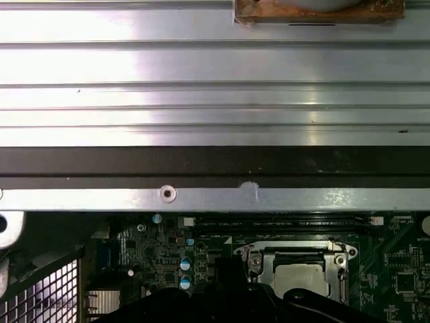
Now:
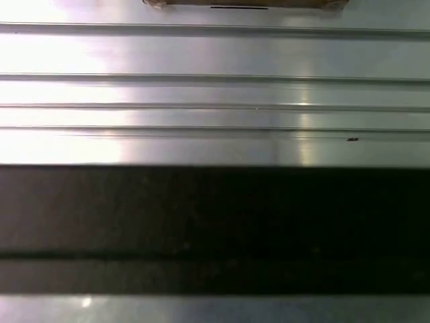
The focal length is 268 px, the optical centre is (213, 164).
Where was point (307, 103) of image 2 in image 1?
[367, 102]
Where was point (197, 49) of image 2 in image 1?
[278, 60]
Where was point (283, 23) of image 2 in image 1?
[348, 37]
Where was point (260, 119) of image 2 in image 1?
[329, 116]
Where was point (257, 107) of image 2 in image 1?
[327, 106]
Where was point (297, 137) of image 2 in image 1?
[360, 131]
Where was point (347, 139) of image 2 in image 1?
[398, 131]
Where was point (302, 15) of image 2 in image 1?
[364, 30]
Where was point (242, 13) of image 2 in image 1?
[314, 29]
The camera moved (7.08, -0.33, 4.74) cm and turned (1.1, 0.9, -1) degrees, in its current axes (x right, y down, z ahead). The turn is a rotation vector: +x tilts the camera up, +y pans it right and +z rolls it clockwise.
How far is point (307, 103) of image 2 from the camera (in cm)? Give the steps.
Match in image 1: (367, 102)
Lens distortion: small
Without the rotation = (367, 102) rotated by (-1.1, -0.9, 1) degrees = (362, 111)
Shift in x = 362 - 307 = 55 px
Pixels from centre = 362 - 213 = 149 px
Depth = (focal length * move right - pixels from centre * move ahead) / shift = (268 * 7.08 - 149 * 4.74) / 55 = (1897.44 - 706.26) / 55 = 1191.18 / 55 = 21.7 cm
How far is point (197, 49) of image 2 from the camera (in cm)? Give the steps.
Match in image 1: (278, 60)
Lens distortion: small
Without the rotation = (278, 60) rotated by (-1.1, -0.9, 1) degrees = (275, 67)
Shift in x = 275 - 197 = 78 px
Pixels from centre = 275 - 213 = 62 px
Depth = (focal length * move right - pixels from centre * move ahead) / shift = (268 * 7.08 - 62 * 4.74) / 78 = (1897.44 - 293.88) / 78 = 1603.56 / 78 = 20.6 cm
